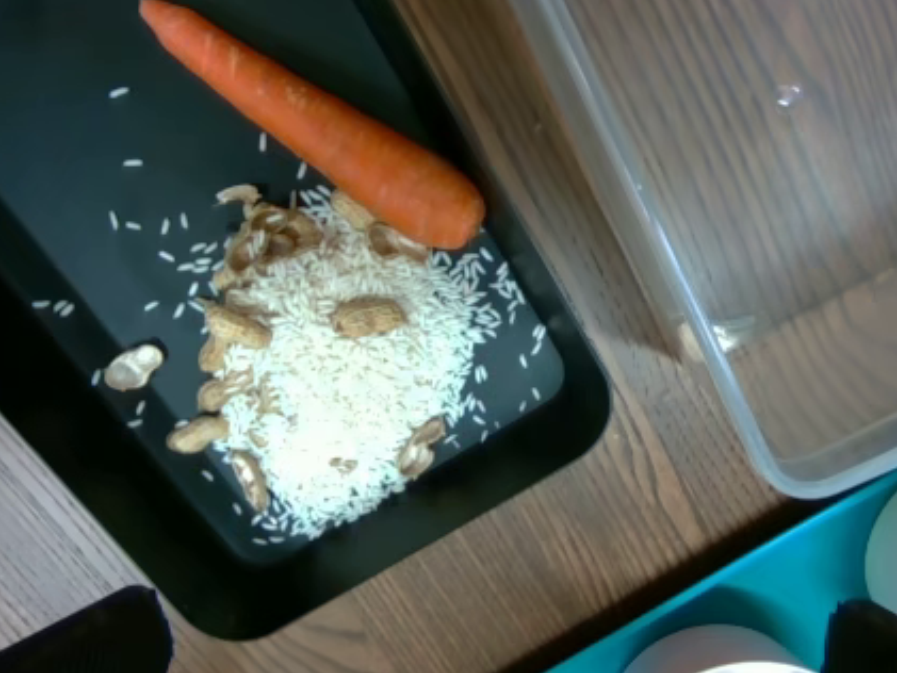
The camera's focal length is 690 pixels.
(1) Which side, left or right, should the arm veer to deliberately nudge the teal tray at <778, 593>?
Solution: right
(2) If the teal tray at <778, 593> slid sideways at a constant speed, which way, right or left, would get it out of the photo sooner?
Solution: right
